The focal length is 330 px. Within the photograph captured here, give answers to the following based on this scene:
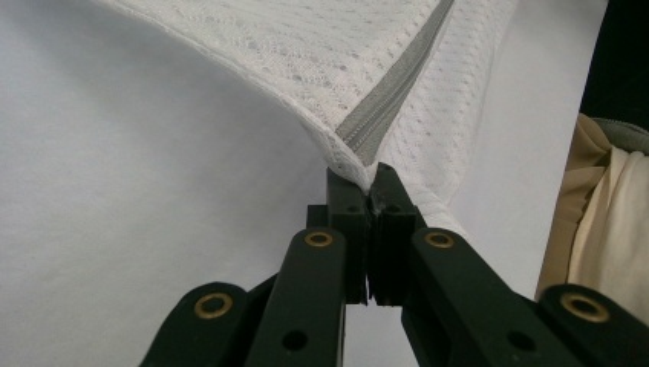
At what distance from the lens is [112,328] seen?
90 millimetres

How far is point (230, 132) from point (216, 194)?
0.96 inches

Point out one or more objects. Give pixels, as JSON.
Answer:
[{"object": "grey zipper", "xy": [394, 95]}]

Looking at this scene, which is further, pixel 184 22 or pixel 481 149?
pixel 481 149

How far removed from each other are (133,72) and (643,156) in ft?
1.133

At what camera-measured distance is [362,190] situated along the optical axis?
92 mm

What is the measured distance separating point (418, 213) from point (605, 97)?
0.362 meters

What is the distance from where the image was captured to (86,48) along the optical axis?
0.352 ft

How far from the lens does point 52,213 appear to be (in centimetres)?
9.2

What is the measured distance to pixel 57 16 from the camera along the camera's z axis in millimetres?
106

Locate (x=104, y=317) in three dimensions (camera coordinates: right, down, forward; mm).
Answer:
(-60, 37, 90)

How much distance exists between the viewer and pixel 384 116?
0.438 ft

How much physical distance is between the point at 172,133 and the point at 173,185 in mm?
18

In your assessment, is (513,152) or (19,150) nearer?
(19,150)

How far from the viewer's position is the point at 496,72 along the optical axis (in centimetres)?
22.2

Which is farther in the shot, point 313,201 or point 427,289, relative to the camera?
point 313,201

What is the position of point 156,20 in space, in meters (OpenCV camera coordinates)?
(-0.053, -0.051, 0.104)

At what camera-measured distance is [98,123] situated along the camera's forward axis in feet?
0.338
